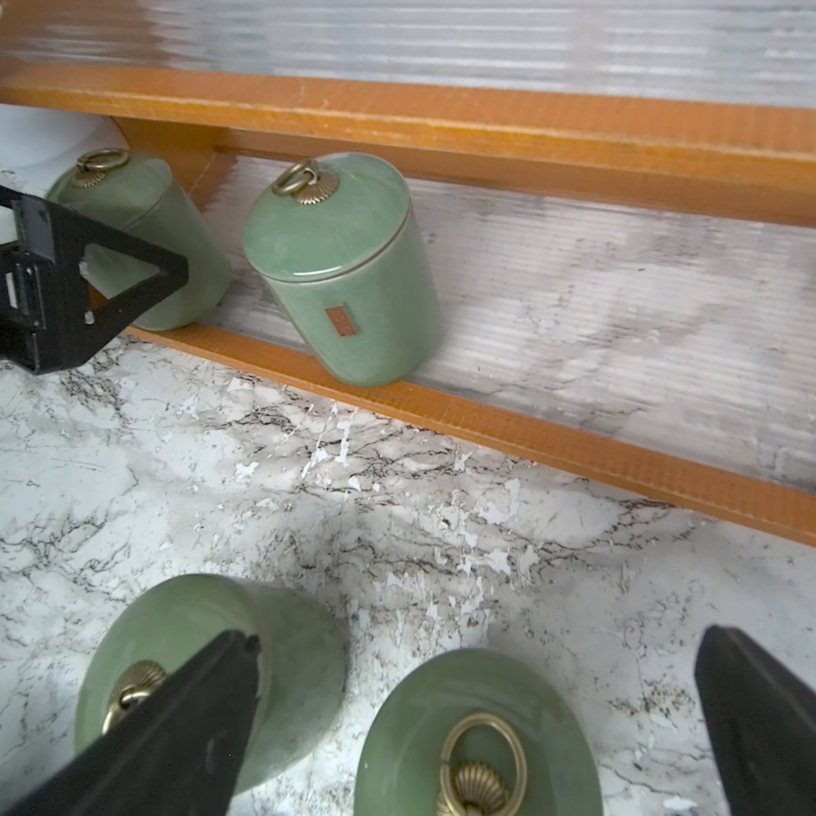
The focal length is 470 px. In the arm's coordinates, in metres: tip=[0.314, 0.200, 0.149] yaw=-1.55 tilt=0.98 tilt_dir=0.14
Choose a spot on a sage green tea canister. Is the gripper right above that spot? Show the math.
Sage green tea canister: at (343, 265)
Spot straight below the gripper: (518, 667)
Error right in the picture ≈ -0.063 m
Error up in the picture ≈ 0.136 m
Picture right, in the arm's axes = (cos(yaw), sin(yaw)) = (cos(-1.55), sin(-1.55)) = (0.021, -1.000)
Picture up, in the arm's axes = (-sin(yaw), cos(yaw)) = (1.000, 0.021)
Move = error right × picture right + error up × picture up = -0.063 × (0.021, -1.000) + 0.136 × (1.000, 0.021) = (0.135, 0.066) m
Goal = tip + move = (0.314, 0.200) + (0.135, 0.066) = (0.449, 0.266) m
Distance to move = √(0.135² + 0.066²) = 0.150 m
Lined up (within 0.02 m)? 0.150 ≥ 0.02, so no
